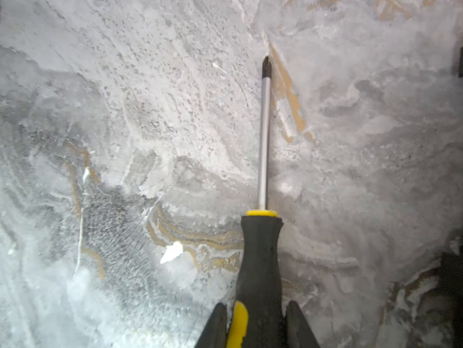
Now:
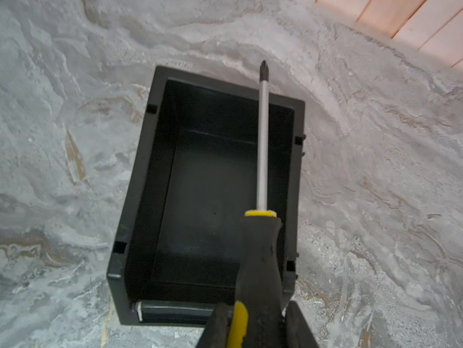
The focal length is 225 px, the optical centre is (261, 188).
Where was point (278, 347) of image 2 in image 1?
on the gripper
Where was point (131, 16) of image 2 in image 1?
out of view
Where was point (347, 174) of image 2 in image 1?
out of view
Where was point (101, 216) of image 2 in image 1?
[340, 206]
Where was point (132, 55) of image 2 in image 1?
out of view
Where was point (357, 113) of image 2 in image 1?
out of view
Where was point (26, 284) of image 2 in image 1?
hidden
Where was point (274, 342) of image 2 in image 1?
on the gripper
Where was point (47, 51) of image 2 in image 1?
out of view
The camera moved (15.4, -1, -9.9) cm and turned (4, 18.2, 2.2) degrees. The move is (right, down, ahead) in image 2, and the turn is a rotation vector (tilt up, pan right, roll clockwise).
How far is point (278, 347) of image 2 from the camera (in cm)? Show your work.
In image 1: it moves with the camera, so can't triangulate
Estimated depth ≈ 7.1 cm
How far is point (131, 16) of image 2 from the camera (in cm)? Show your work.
In image 1: out of view, so can't triangulate
Estimated depth ≈ 25.9 cm
